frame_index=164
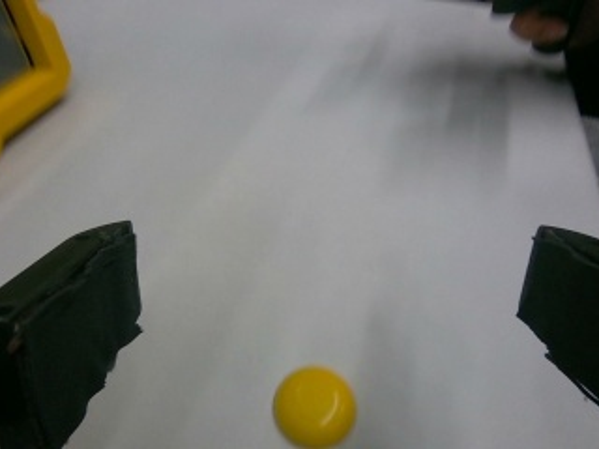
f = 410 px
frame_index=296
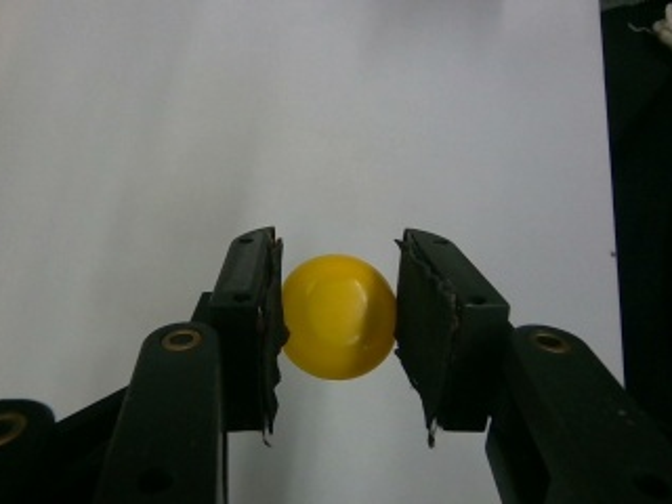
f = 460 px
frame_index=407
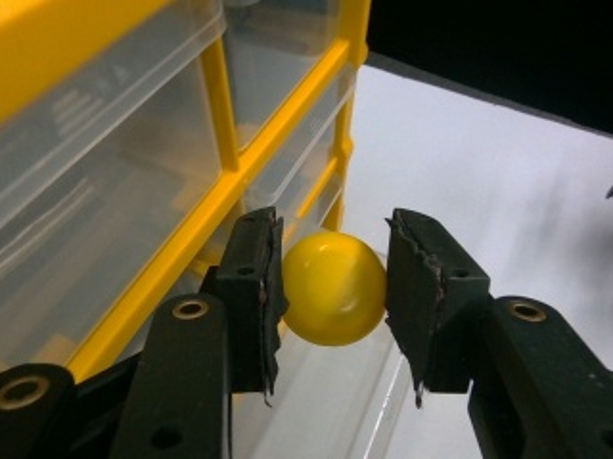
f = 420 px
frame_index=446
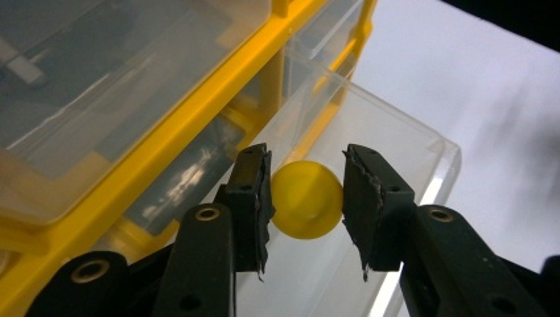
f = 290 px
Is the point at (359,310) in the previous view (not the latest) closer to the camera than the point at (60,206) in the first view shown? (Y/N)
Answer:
Y
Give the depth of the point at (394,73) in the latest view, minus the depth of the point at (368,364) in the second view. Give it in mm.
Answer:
311
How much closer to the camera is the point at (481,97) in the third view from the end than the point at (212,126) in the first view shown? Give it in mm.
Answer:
36
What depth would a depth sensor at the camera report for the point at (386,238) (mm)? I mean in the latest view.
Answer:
74
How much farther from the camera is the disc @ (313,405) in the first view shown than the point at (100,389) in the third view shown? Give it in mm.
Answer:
80
